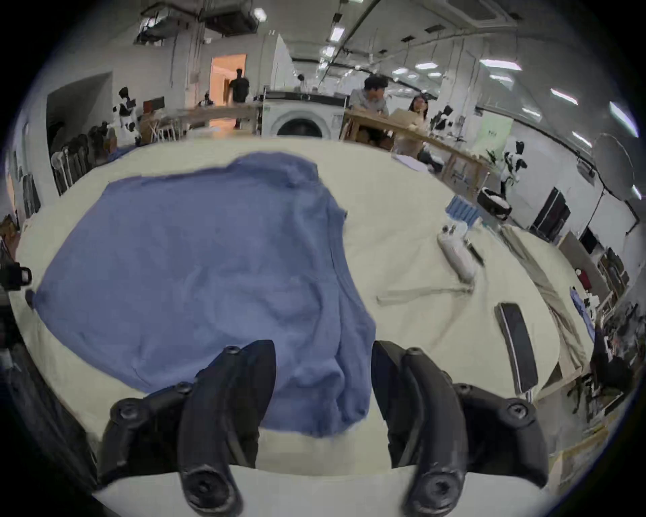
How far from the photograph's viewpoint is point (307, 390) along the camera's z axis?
13.7 centimetres

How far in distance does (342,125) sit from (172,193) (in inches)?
51.77

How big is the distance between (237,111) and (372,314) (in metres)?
1.66

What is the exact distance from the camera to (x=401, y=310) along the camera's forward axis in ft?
0.69

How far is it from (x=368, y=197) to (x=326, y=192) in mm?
115

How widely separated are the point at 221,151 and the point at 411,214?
0.65 m

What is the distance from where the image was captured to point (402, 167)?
0.73 metres

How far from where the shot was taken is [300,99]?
1.02m

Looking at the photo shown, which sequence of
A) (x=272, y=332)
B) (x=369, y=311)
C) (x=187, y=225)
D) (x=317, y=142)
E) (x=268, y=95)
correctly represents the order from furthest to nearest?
(x=268, y=95)
(x=317, y=142)
(x=187, y=225)
(x=369, y=311)
(x=272, y=332)

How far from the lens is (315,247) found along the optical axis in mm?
250

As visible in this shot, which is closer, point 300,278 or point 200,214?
point 300,278

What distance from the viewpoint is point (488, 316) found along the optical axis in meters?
0.22

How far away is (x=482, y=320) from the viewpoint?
0.691 ft

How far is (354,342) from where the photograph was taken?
6.73 inches

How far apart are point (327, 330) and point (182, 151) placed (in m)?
0.88

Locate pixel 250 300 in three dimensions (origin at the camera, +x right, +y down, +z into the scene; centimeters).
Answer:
(-7.8, 4.5, 19.3)

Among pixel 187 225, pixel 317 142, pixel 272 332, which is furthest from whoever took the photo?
pixel 317 142

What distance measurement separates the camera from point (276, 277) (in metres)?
0.22

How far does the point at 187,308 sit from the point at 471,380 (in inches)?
13.24

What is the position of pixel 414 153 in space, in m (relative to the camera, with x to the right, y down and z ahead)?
(1.080, -1.241, 1.889)

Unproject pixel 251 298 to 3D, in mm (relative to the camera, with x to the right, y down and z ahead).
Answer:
(-77, 42, 195)

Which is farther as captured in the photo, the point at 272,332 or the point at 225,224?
the point at 225,224

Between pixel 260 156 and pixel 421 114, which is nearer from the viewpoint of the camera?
pixel 260 156
